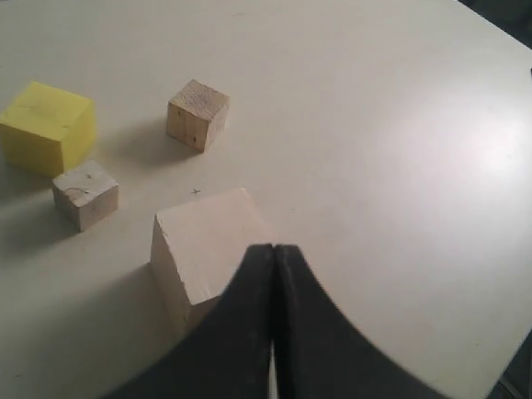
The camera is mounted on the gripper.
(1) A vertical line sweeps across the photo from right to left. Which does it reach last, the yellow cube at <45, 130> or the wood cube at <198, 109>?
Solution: The yellow cube
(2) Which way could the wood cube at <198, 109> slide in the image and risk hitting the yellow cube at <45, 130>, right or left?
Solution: Left
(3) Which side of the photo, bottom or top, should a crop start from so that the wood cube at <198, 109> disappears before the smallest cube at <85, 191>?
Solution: Top
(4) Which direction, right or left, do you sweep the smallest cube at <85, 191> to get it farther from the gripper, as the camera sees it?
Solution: Left
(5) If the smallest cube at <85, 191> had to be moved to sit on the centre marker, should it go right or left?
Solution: Right
